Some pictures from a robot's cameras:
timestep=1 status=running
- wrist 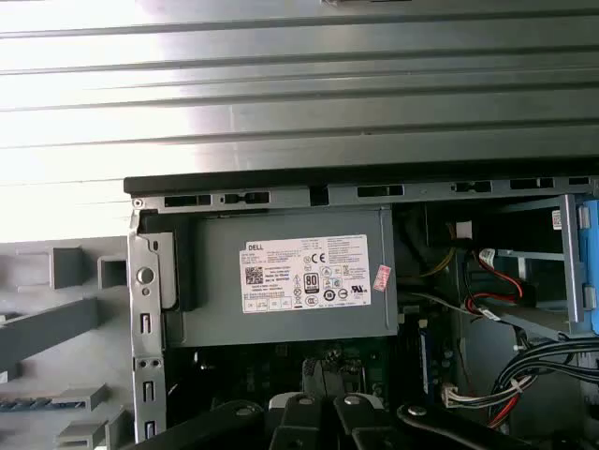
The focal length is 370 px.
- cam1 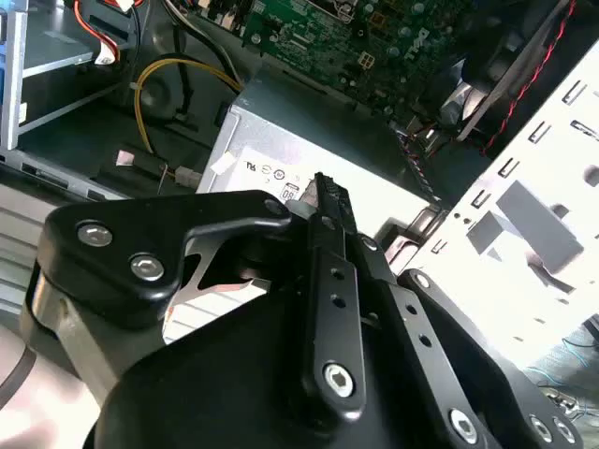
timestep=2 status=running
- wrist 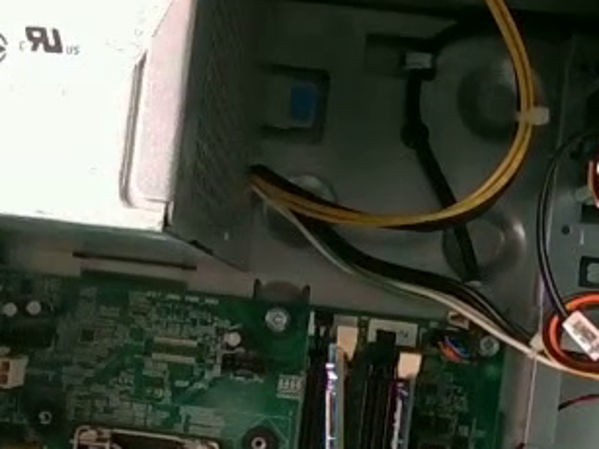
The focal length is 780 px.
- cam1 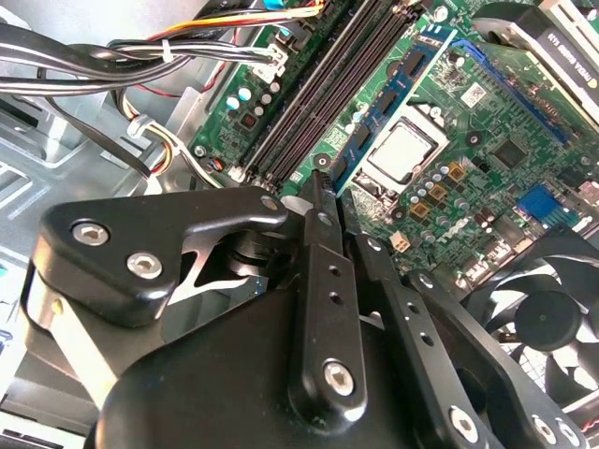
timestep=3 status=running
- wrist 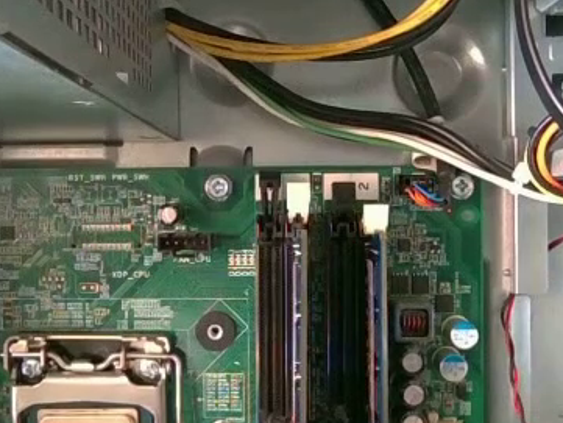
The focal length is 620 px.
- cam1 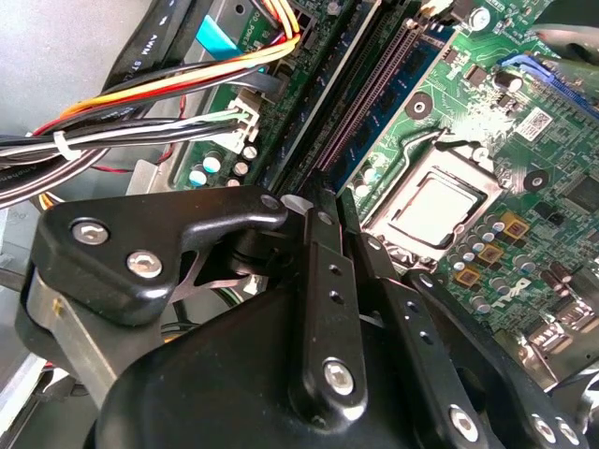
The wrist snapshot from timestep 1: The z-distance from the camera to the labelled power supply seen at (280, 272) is 22.3 centimeters.
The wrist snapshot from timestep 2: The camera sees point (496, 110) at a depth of 28.1 centimeters.
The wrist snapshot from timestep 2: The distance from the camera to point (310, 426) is 25.5 centimeters.
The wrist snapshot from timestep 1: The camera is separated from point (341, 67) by 38.7 centimeters.
